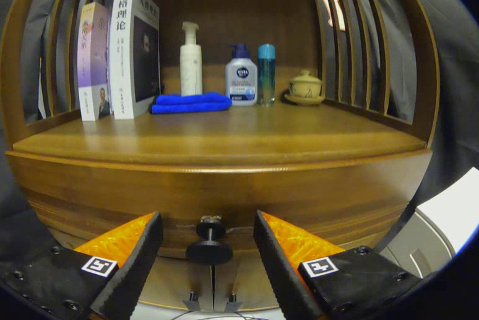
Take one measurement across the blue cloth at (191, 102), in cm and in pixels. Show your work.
Actual size ~ 13.2 cm
Edge pixels: (152, 104), (231, 100)
Size in the image = sqrt((231 - 152)**2 + (104 - 100)**2) = 79 px
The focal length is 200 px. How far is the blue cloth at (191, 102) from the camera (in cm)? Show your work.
Distance = focal length * actual size / size in the image = 200 * 13.2 / 79 = 33.4 cm
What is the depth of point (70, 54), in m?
0.267
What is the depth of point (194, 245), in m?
0.120
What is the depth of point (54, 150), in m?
0.166
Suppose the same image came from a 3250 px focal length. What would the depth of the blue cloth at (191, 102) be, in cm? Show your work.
Distance = focal length * actual size / size in the image = 3250 * 13.2 / 79 = 543.0 cm
